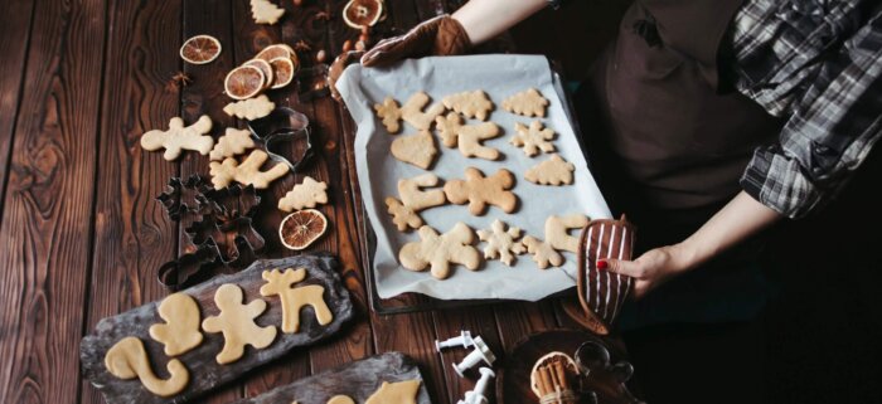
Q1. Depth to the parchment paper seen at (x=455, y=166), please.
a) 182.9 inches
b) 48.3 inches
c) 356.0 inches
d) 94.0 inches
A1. b

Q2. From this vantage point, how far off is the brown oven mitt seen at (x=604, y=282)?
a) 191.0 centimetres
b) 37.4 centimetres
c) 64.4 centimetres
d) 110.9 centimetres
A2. d

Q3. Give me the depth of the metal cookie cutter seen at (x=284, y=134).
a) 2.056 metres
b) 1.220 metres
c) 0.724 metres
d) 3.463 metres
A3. b

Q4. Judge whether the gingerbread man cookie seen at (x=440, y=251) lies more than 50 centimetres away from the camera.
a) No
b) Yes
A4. b

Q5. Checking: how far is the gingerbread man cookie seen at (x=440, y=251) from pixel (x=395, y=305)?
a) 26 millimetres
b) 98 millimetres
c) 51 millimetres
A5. b

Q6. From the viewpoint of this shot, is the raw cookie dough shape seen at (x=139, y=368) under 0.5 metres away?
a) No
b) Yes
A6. a

